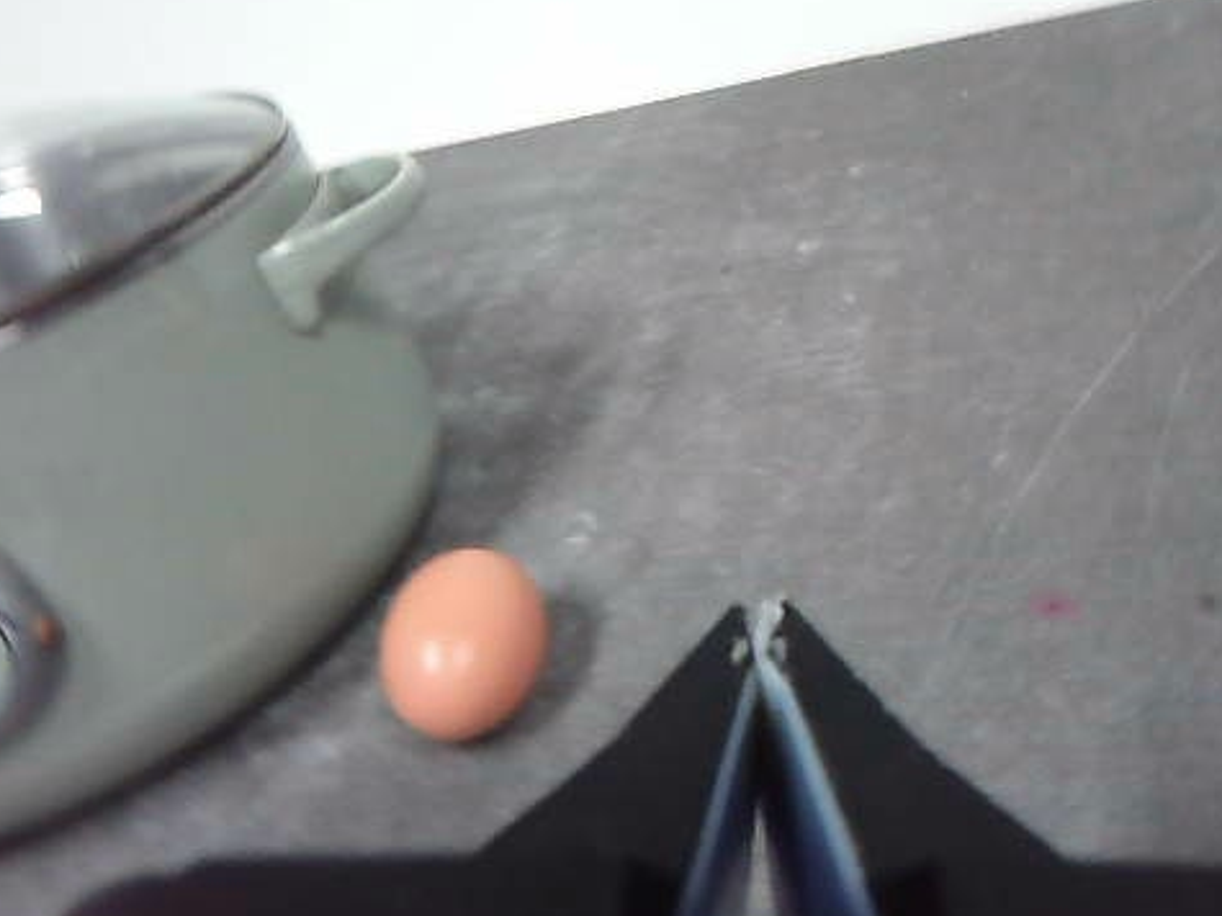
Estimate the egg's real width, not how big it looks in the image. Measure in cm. 4.4 centimetres
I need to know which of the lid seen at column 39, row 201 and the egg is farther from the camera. the lid
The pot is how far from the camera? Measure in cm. 30.1 centimetres
